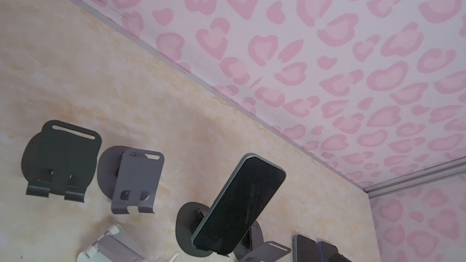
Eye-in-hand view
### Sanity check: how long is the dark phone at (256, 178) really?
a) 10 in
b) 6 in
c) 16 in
b) 6 in

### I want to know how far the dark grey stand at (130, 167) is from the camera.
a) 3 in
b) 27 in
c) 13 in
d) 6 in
c) 13 in

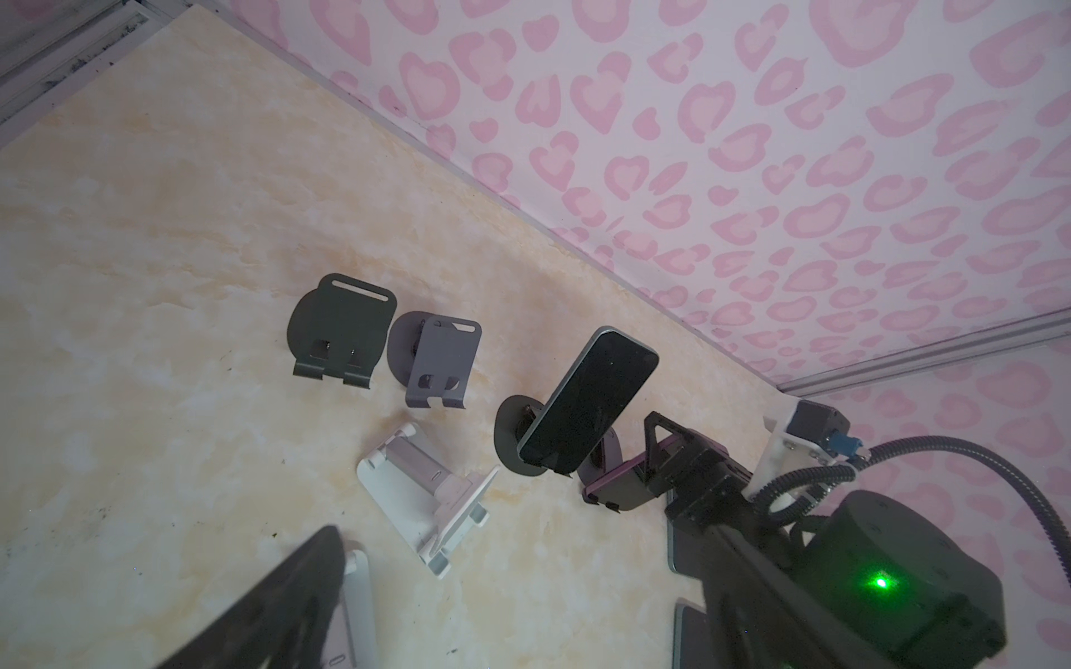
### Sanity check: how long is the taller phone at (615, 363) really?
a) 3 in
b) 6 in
b) 6 in

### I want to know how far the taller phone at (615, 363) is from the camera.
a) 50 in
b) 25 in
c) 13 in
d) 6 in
c) 13 in

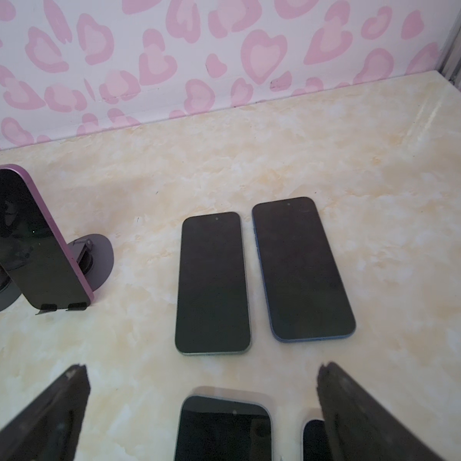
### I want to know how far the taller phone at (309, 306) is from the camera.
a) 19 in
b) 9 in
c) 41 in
b) 9 in

